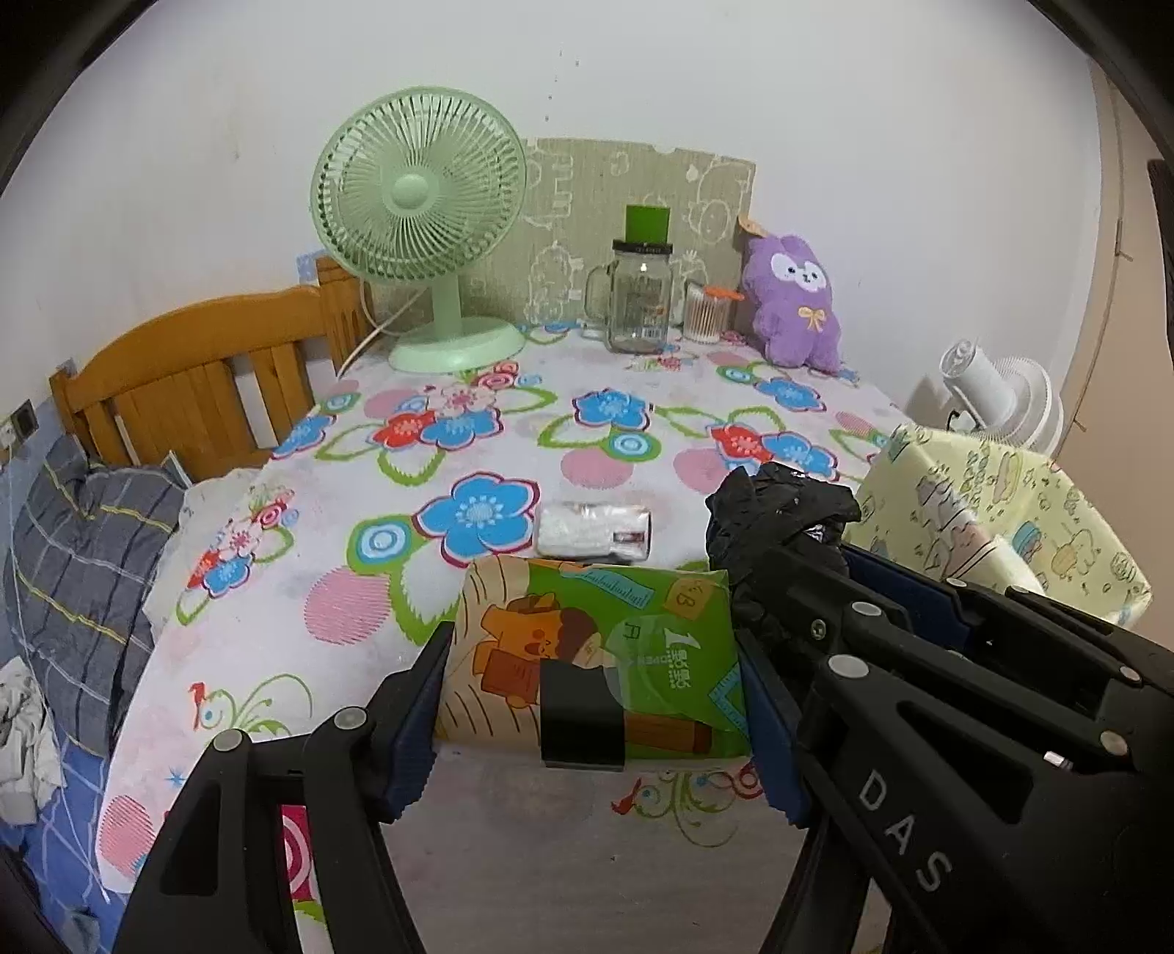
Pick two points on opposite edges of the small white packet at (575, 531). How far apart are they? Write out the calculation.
Actual size ≈ 5.1 cm
Edge pixels: (534, 530), (651, 535)
Size in pixels = √((651 - 534)² + (535 - 530)²) = 117 px
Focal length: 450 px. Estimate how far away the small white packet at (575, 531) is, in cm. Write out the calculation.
Distance from the camera = focal length · actual size / size in pixels = 450 · 5.1 / 117 = 19.6 cm
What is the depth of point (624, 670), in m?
0.097
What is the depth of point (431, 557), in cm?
25.9
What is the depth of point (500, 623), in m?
0.103
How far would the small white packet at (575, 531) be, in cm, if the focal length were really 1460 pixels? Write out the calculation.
Distance from the camera = focal length · actual size / size in pixels = 1460 · 5.1 / 117 = 63.6 cm
